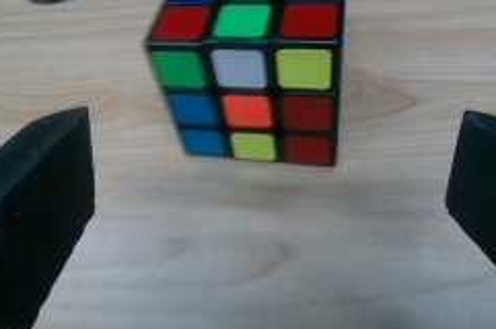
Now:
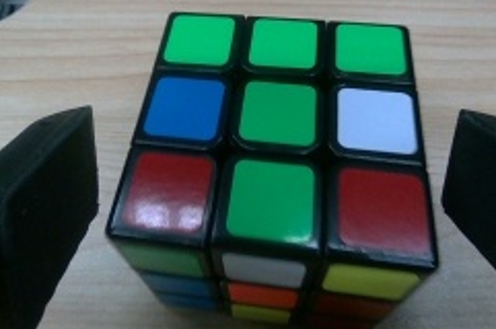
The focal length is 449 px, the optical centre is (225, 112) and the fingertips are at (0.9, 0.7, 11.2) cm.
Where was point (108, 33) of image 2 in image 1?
[154, 0]
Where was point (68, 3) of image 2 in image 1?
out of view
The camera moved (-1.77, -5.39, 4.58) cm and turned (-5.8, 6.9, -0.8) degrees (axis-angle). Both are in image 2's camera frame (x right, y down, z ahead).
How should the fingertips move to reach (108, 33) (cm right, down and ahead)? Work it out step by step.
Match in image 1: (154, 0)
Lens distortion: small
Corrected for the turn = (154, 0) rotated by (5.8, -6.9, 0.8) degrees = (96, -55)
Disparity in y = -55 − 33 = -88 px
Pixels from centre = -55 − 112 = -167 px
Depth = (focal length × move down − pixels from centre × move ahead) ÷ disparity = (449 × (-5.39) − (-167) × 4.58) ÷ (-88) = (-2420.11 − (-764.86)) ÷ (-88) = -1655.25 ÷ (-88) = 18.8 cm
Right of the camera = (x − centre x) × depth ÷ focal length = (108 − 225) × 18.8 ÷ 449 = -4.9 cm
Down from the camera = (y − centre y) × depth ÷ focal length = (33 − 112) × 18.8 ÷ 449 = -3.3 cm
Offset = (right, down, depth) − fingertips = (-4.9, -3.3, 18.8) − (0.9, 0.7, 11.2) = (-5.8, -4.0, 7.6) cm
Between the fingers? no
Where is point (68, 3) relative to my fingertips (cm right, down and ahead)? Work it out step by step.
Match in image 1: out of view, so can't triangulate
Estimated depth ≈ 19.7 cm
Right of the camera = (x − centre x) × depth ÷ focal length = (68 − 225) × 19.7 ÷ 449 = -6.9 cm
Down from the camera = (y − centre y) × depth ÷ focal length = (3 − 112) × 19.7 ÷ 449 = -4.8 cm
Offset = (right, down, depth) − fingertips = (-6.9, -4.8, 19.7) − (0.9, 0.7, 11.2) = (-7.8, -5.5, 8.5) cm
Between the fingers? no
